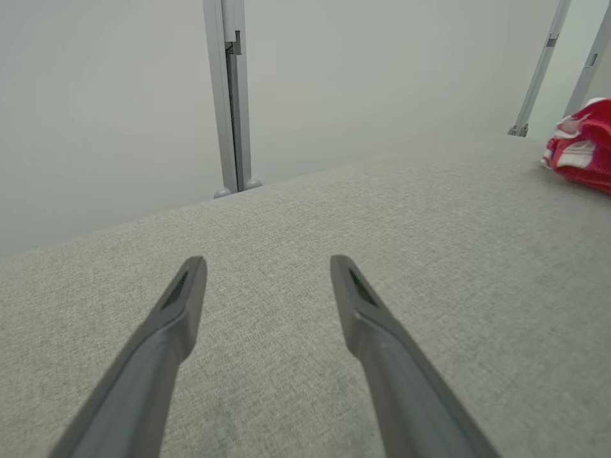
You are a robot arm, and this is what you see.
(1) Along the viewing direction, how far away is pixel (30, 434)? Roughly is fine. Use a full sentence.
Solution: Seen from the camera, pixel (30, 434) lies at a depth of 11 cm.
(2) Now determine: pixel (610, 356) or pixel (23, 48), which is farther from the camera? Use a full sentence.
Solution: Checking pixel (610, 356) against pixel (23, 48), the farther from the camera turns out to be pixel (23, 48).
(3) Compute the depth of pixel (297, 44) in camera coordinates. Roughly is fine. Use a full sentence.
Solution: Pixel (297, 44) lies at roughly 58 cm from the camera.
(4) Give me the difference in range between pixel (459, 282) and pixel (307, 392), the first being farther. Roughly is fine. Use a full sentence.
Solution: With pixel (307, 392) set to zero depth, pixel (459, 282) sits at 7 cm.
(5) Give me the direct distance from pixel (307, 392) to pixel (459, 282). Roughly is fine. Use a full sentence.
Solution: distance from pixel (307, 392) to pixel (459, 282) is roughly 12 cm
